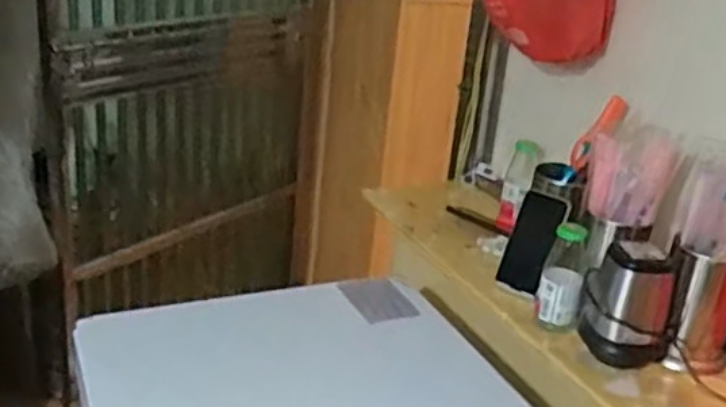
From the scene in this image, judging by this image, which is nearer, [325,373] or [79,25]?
[325,373]

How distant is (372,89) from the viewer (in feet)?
9.055

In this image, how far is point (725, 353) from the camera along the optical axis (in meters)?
1.127

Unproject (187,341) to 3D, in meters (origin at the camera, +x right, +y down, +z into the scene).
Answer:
(-0.258, 0.202, 1.161)

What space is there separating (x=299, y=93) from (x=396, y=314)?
1.681m

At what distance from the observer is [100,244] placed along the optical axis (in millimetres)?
2301

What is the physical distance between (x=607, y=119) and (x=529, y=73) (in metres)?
0.395

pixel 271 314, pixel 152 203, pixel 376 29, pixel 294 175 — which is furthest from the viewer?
pixel 294 175

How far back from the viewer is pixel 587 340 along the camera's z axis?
1.123m

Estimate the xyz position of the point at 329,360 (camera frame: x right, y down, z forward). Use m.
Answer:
(-0.052, 0.239, 1.208)

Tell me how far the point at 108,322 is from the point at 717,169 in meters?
0.861

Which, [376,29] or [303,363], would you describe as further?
[376,29]

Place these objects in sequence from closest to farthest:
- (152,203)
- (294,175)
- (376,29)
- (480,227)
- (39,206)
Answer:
(480,227) < (39,206) < (152,203) < (376,29) < (294,175)

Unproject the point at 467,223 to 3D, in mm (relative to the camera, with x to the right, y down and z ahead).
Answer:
(204, 40, 1552)

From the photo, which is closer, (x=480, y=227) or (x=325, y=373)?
(x=325, y=373)

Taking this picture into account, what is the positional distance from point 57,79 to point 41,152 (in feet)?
0.634

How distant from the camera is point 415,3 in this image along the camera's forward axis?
2458 mm

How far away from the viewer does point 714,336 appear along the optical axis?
1090 mm

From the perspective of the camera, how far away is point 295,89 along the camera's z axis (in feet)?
9.242

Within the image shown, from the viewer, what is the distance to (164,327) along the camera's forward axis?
3.816 ft

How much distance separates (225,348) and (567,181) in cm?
62.3

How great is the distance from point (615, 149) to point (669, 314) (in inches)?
9.46

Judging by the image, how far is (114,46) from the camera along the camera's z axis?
214.9 cm
